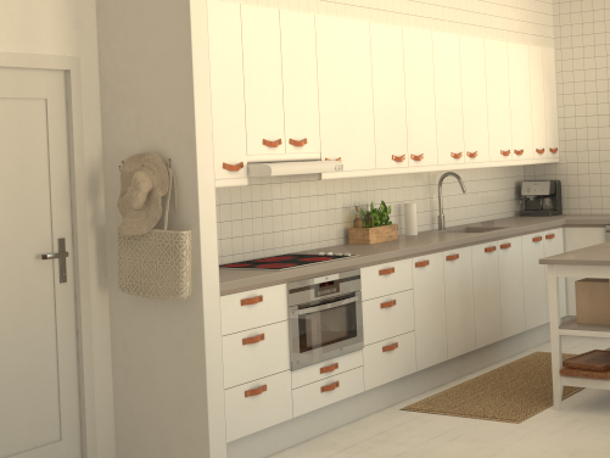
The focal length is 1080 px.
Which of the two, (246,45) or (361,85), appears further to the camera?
(361,85)

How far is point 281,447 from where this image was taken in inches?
222

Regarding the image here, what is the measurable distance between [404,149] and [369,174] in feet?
1.53

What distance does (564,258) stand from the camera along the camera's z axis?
617cm

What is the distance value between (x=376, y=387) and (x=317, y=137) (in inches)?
59.3

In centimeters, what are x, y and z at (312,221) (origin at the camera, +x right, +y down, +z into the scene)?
(4, -5, 673)

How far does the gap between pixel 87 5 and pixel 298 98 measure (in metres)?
1.39

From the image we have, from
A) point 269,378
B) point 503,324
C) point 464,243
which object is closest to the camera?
point 269,378

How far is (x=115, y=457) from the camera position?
211 inches

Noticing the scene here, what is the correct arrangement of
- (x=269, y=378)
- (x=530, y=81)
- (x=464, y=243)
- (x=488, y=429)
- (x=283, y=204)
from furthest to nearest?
(x=530, y=81), (x=464, y=243), (x=283, y=204), (x=488, y=429), (x=269, y=378)

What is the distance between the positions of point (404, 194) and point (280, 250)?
152cm

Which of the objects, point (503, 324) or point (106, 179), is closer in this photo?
point (106, 179)

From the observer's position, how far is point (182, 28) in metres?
4.91

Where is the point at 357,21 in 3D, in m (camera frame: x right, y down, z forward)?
(0.32, -1.27, 6.54)

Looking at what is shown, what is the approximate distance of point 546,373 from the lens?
724 cm

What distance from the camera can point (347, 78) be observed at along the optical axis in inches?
254

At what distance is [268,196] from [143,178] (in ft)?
4.83

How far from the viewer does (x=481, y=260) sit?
7.39 m

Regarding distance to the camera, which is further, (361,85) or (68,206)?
(361,85)

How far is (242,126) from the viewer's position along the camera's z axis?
563 centimetres

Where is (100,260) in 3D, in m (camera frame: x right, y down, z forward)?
(-1.00, 0.15, 5.26)

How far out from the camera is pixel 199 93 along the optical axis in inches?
194

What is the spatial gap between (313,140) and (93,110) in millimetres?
1438
